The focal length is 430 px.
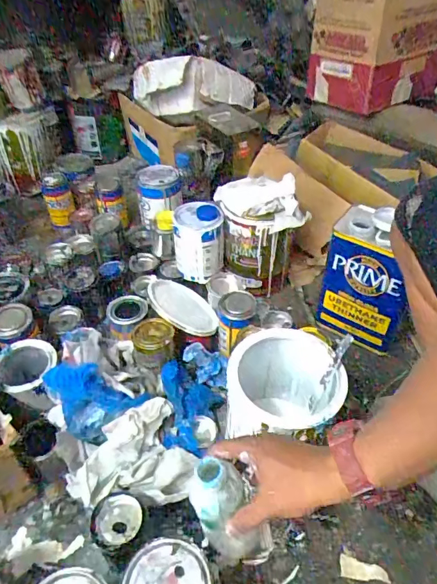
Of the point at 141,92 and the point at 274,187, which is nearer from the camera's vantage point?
the point at 274,187

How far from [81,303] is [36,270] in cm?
22.2

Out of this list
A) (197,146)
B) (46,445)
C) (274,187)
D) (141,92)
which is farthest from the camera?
(141,92)

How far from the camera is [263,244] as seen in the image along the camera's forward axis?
0.864 metres

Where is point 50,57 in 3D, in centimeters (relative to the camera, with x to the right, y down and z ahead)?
(-49.1, -68.6, 126.1)

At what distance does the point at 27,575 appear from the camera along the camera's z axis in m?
0.593

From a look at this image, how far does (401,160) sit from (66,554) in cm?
110.1

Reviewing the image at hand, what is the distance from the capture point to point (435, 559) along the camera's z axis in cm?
60.2

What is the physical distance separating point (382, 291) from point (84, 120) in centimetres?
100.4

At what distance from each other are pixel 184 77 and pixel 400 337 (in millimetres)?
778

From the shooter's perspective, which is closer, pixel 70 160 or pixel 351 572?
pixel 351 572

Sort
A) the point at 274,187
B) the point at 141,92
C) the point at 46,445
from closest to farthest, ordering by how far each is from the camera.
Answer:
1. the point at 46,445
2. the point at 274,187
3. the point at 141,92

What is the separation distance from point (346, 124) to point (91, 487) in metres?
1.055

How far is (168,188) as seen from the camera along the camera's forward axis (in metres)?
0.949

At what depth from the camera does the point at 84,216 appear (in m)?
1.101

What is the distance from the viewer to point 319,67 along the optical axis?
111.6 centimetres

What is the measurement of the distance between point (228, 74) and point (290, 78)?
0.944ft

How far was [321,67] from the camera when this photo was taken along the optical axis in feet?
3.649

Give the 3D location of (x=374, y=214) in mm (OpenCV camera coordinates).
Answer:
(275, -136, 758)

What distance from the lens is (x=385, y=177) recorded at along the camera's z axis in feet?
3.512

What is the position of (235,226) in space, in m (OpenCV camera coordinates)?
(0.034, -0.130, 0.855)

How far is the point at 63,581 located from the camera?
475 mm

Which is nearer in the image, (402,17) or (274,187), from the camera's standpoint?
(274,187)
